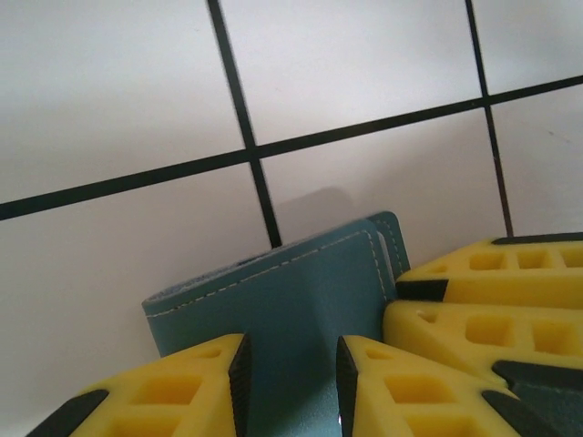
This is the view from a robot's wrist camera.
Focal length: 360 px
In this image, the depth of the point at column 219, row 385 is roughly 7 cm.
Looking at the point at column 199, row 288 and the point at column 351, row 112, what sits nearer the lens is the point at column 199, row 288.
Between the point at column 419, row 361 and the point at column 442, row 197, the one lying at greater depth is the point at column 442, row 197.
Measured from the camera, the point at column 146, row 302 is 9 cm away.
In this image, the depth of the point at column 321, row 330 is roughly 10 cm.
